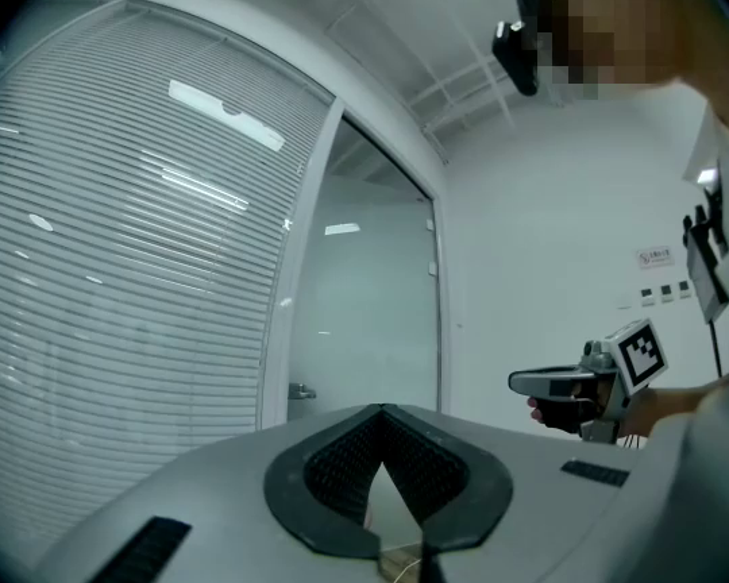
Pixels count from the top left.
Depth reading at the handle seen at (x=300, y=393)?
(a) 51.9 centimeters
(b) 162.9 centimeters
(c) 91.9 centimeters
(a)
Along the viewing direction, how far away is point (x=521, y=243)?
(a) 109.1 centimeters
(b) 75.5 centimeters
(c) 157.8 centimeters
(a)
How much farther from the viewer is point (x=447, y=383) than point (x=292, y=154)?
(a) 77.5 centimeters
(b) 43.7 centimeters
(b)
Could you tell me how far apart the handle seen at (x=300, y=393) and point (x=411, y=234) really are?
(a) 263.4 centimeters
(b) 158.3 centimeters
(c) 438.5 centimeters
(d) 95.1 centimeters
(d)
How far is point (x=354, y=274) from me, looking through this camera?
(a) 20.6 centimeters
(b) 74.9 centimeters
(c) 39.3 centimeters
(b)
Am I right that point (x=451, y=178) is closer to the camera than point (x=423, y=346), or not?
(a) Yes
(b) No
(b)
